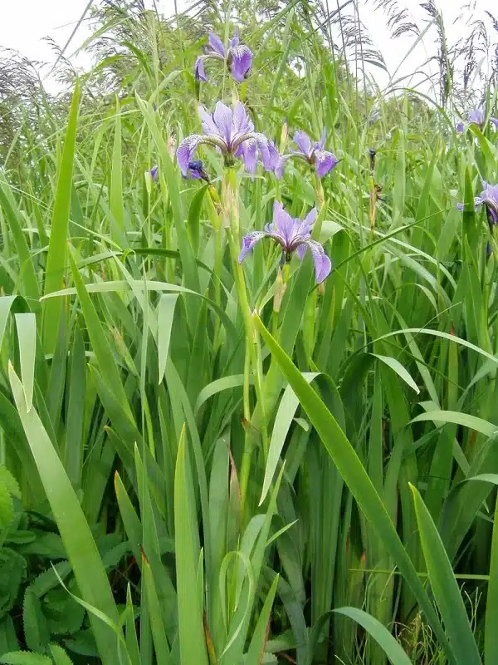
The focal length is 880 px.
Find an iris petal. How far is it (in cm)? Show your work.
Pixel: (319, 260)
Edges: (311, 240), (324, 278)
Size in the image = sqrt((324 - 311)^2 + (278 - 240)^2) = 40 px
Physical size: about 4.1 cm
Depth = focal length * physical size / size in the image = 880 * 4.1 / 40 = 90.2 cm
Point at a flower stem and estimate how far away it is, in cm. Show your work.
Pixel: (249, 330)
Edges: (229, 168), (244, 512)
Size in the image = sqrt((244 - 229)^2 + (512 - 168)^2) = 344 px
Physical size: about 34.2 cm
Depth = focal length * physical size / size in the image = 880 * 34.2 / 344 = 87.5 cm
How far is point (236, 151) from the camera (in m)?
0.950
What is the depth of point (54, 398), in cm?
99.5
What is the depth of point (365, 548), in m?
1.000
